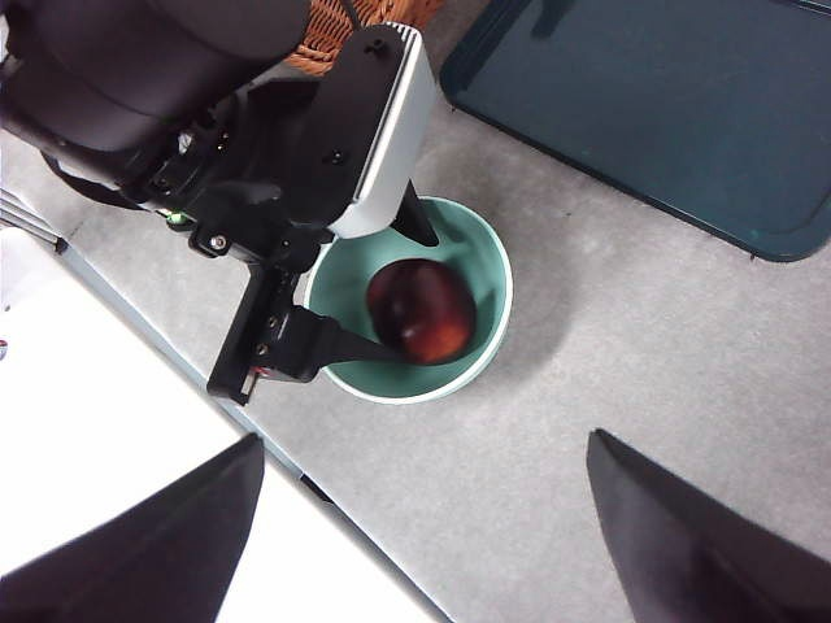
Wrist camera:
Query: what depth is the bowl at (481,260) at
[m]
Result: 0.339 metres
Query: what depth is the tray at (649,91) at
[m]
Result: 0.368 metres
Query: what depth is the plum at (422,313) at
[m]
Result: 0.300 metres
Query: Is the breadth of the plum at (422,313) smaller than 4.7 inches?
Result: Yep
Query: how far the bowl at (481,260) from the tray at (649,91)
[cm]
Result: 15.6 centimetres
